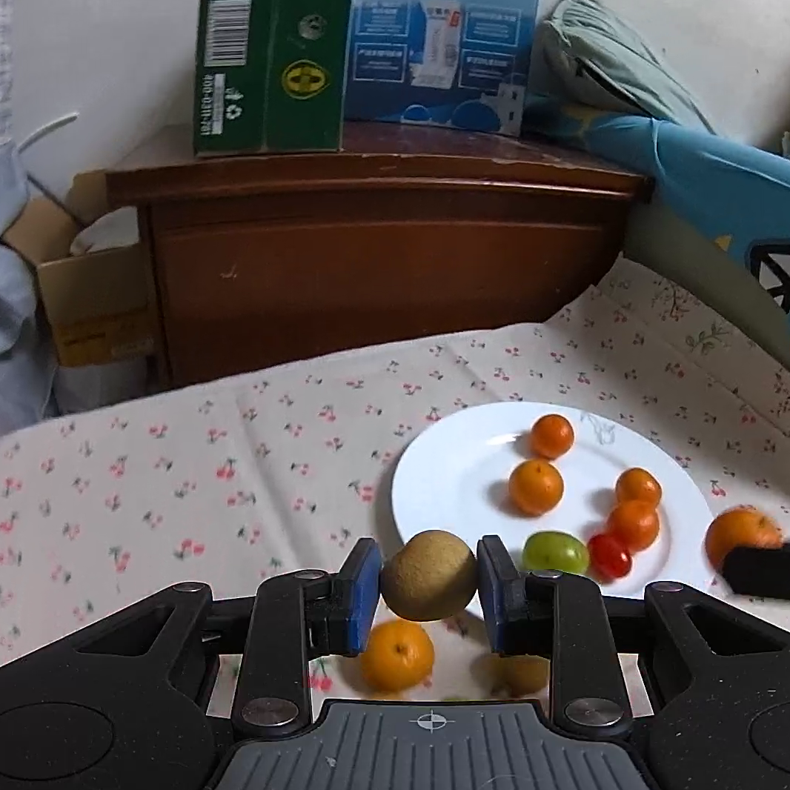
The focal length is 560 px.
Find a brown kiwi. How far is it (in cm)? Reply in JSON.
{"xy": [429, 574], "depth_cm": 13.7}
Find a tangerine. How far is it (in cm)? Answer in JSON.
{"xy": [397, 656], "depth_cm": 22.2}
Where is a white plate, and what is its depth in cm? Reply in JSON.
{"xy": [455, 491], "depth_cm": 33.8}
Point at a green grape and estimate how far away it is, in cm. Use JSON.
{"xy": [555, 552], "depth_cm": 27.7}
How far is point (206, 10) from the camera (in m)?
0.292
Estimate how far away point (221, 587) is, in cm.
26.6
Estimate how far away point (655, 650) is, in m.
0.083
